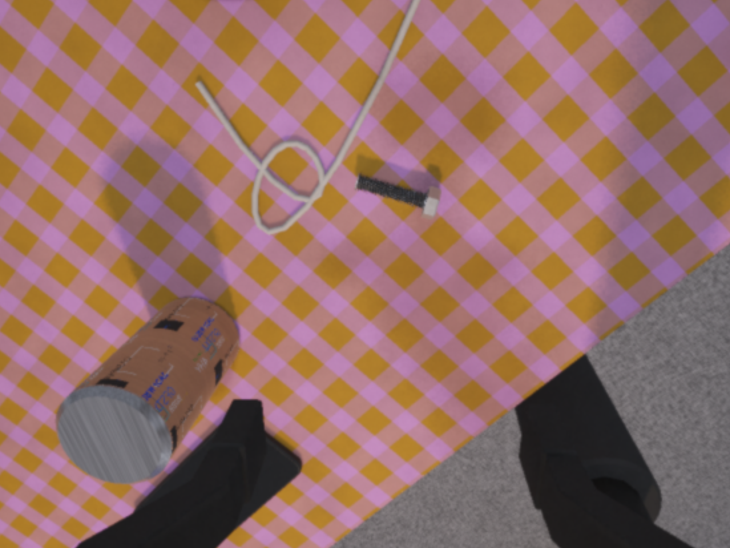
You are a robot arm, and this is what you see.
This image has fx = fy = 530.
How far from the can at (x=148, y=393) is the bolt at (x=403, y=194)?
7.4 inches
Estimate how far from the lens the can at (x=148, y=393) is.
11.5 inches
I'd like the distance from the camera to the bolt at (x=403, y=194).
13.2 inches
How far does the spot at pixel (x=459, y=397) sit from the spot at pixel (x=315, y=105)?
9.3 inches
